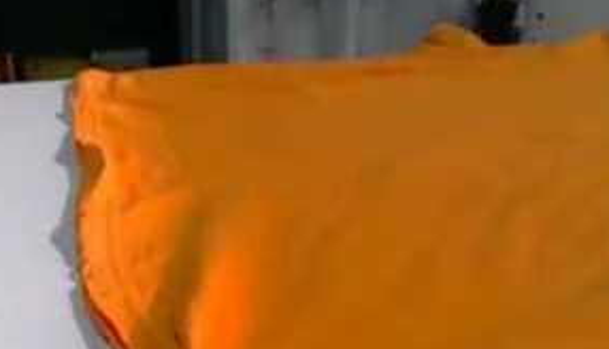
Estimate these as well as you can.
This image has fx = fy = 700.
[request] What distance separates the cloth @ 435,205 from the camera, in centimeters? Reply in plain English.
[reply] The camera sees the cloth @ 435,205 at a depth of 39.1cm.
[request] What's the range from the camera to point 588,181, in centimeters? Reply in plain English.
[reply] Relative to the camera, point 588,181 sits at a depth of 42.8cm.
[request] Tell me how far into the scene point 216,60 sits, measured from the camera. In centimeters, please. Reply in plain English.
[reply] Along the camera's viewing axis, point 216,60 is 161.4cm out.
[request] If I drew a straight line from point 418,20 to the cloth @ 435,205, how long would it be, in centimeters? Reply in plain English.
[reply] Straight-line distance, point 418,20 to the cloth @ 435,205: 172.5cm.
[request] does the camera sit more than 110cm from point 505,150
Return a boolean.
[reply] false
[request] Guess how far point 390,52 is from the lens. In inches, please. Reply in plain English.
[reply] The camera is separated from point 390,52 by 80.9in.
